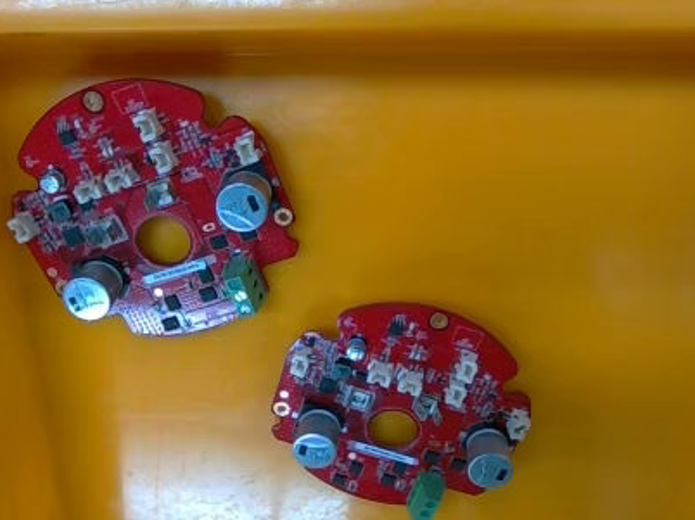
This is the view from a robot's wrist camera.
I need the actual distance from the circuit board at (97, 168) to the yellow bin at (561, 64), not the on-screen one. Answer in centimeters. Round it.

15 centimeters

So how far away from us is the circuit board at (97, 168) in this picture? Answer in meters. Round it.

0.22 meters

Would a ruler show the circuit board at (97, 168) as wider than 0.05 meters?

yes

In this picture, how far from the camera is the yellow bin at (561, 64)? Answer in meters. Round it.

0.22 meters

